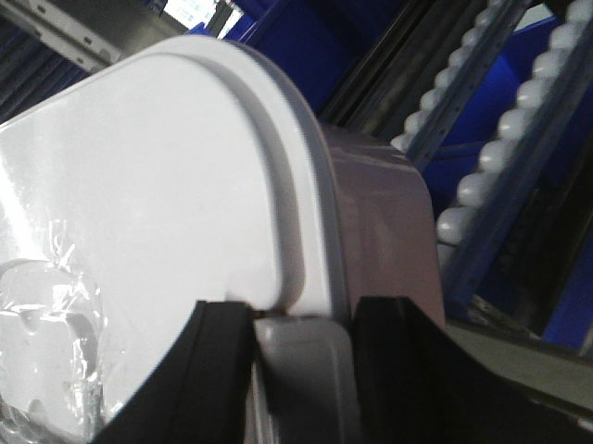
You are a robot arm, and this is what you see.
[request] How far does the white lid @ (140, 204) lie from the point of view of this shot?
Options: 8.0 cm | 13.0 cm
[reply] 13.0 cm
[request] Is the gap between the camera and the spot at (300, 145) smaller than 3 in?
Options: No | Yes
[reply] No
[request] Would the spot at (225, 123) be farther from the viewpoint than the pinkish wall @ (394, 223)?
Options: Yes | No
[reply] No
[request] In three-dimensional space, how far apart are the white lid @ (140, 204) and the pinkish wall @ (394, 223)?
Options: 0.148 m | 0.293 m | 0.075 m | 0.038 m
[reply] 0.075 m
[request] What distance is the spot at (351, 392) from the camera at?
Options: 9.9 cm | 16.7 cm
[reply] 9.9 cm
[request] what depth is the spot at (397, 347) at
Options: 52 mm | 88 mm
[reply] 88 mm
